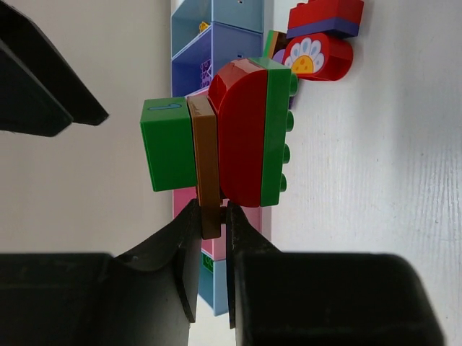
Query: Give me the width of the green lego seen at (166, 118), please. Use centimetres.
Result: approximately 2 cm
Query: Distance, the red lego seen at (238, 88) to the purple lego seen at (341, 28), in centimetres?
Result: approximately 19 cm
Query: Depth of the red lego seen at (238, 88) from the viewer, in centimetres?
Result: approximately 11 cm
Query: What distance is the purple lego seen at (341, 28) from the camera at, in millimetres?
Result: approximately 245 mm
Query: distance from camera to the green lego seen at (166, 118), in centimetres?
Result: approximately 11 cm
